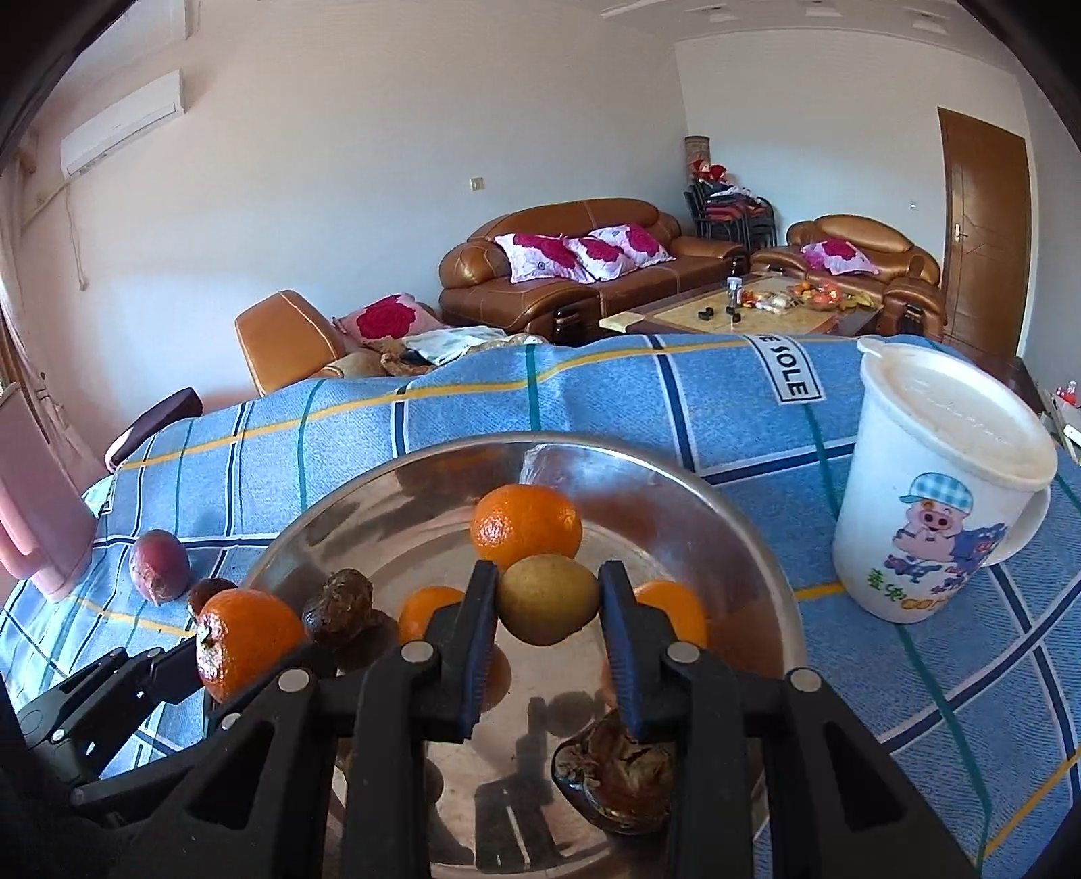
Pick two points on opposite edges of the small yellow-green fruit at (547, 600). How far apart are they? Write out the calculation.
Actual size ~ 2.5 cm
Edges: (547, 554), (547, 646)
Size in the image = 646 - 554 = 92 px
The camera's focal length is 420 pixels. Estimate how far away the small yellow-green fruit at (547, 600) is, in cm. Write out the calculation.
Depth = focal length * actual size / size in the image = 420 * 2.5 / 92 = 11.4 cm
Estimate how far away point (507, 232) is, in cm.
229.2
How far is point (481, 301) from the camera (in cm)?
207.7
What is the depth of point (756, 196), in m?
2.942
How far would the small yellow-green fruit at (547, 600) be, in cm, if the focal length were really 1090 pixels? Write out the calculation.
Depth = focal length * actual size / size in the image = 1090 * 2.5 / 92 = 29.6 cm
